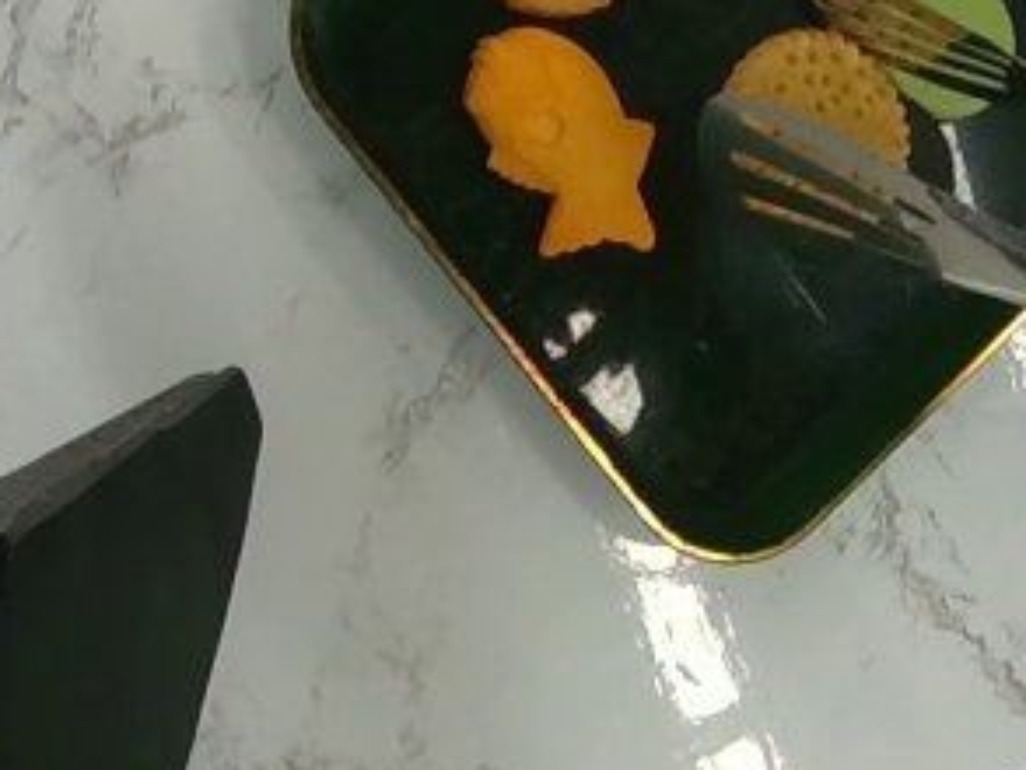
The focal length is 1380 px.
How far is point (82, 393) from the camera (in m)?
0.307
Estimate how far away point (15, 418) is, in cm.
30.2
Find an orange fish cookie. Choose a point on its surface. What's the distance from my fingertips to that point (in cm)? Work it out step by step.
Where the fingertips would meet: pixel (638, 401), depth: about 14.9 cm
Orange fish cookie: pixel (544, 103), depth: about 32.9 cm
Forward = object depth - fingertip depth = 32.9 - 14.9 = 18.0 cm
Right of the fingertips: about -2.4 cm
Down from the fingertips: about -4.9 cm
Total distance = sqrt(forward^2 + right^2 + down^2) = sqrt(18.0^2 + (-2.4)^2 + (-4.9)^2) = 18.8 cm
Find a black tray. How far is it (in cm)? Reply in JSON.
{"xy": [740, 372], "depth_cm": 35.5}
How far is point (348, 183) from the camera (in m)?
0.332
